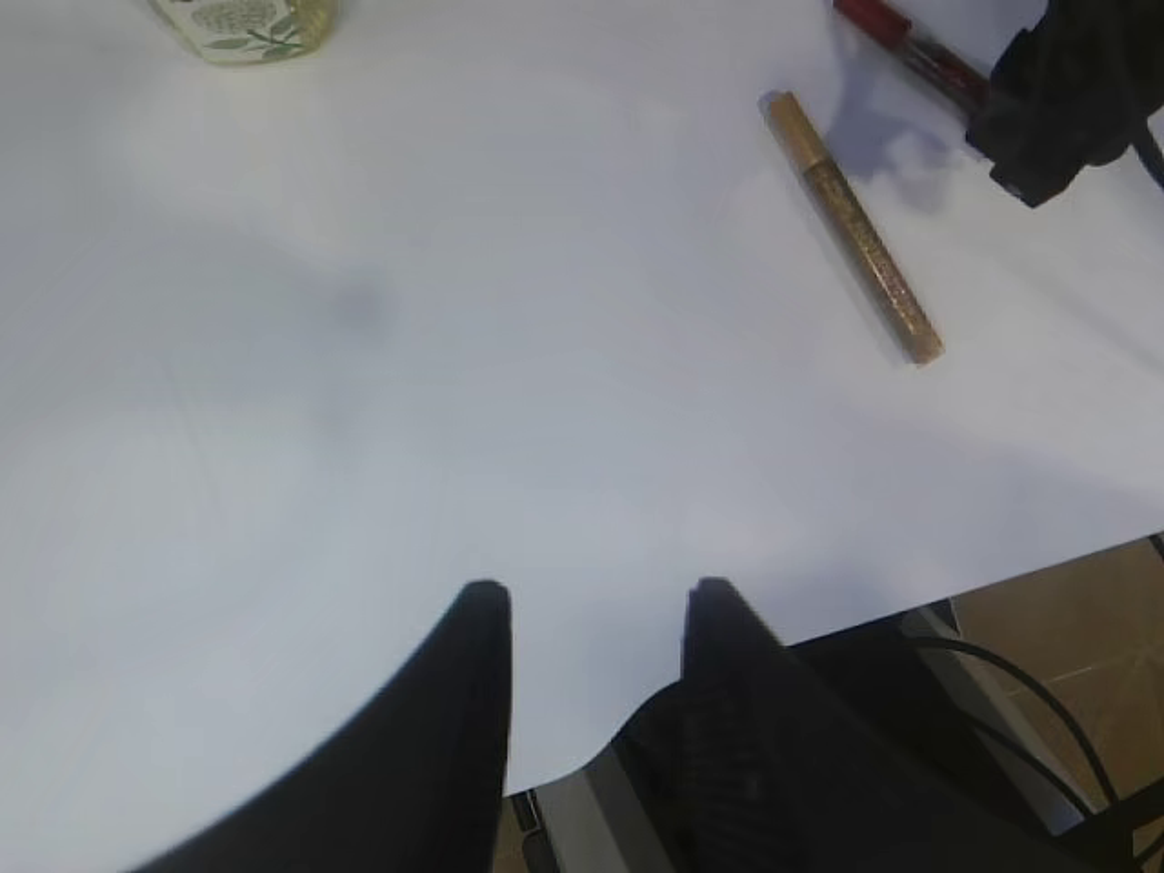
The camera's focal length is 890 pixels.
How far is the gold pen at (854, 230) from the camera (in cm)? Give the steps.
Actual size: about 12.8 cm
Edges: (777, 99), (931, 360)
Size in pixels = sqrt((931 - 777)^2 + (360 - 99)^2) = 303 px
Distance from the camera = focal length * actual size / size in pixels = 890 * 12.8 / 303 = 37.6 cm
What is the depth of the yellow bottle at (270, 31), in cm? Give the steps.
Actual size: about 5.8 cm
Edges: (179, 31), (330, 31)
Size in pixels = 330 - 179 = 151 px
Distance from the camera = focal length * actual size / size in pixels = 890 * 5.8 / 151 = 34.2 cm
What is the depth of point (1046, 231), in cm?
39.8
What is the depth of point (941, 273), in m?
0.393
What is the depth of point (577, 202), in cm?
37.6
